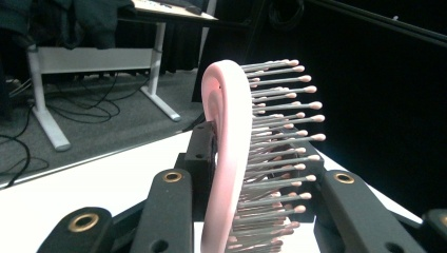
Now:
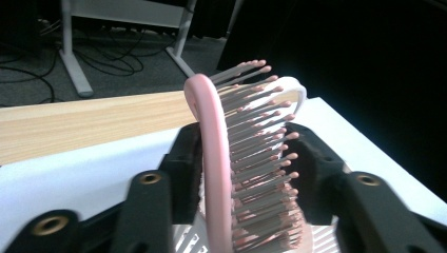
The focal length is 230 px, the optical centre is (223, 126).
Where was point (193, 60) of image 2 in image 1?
[169, 95]
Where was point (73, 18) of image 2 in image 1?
[43, 76]
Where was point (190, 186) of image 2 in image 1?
on the gripper
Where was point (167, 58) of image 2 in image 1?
[142, 97]
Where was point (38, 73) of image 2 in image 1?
[11, 134]
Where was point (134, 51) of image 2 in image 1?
[109, 95]
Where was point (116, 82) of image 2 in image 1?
[93, 130]
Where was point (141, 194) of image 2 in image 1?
on the gripper
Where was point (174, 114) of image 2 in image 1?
[136, 172]
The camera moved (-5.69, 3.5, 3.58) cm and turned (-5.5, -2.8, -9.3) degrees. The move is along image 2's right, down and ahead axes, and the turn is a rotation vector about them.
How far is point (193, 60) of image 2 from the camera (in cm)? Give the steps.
In image 1: (169, 95)
Lens distortion: small
Corrected for the turn = (169, 95) rotated by (5.5, 2.8, 9.3) degrees = (187, 65)
Parallax in x = 187 - 193 = -6 px, too small to triangulate
Estimated depth ~ 194.1 cm
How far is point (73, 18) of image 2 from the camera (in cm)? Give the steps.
In image 1: (43, 76)
Lens distortion: small
Corrected for the turn = (43, 76) rotated by (5.5, 2.8, 9.3) degrees = (67, 27)
Parallax in y = 27 - 18 = 9 px, too small to triangulate
Estimated depth ~ 157.2 cm
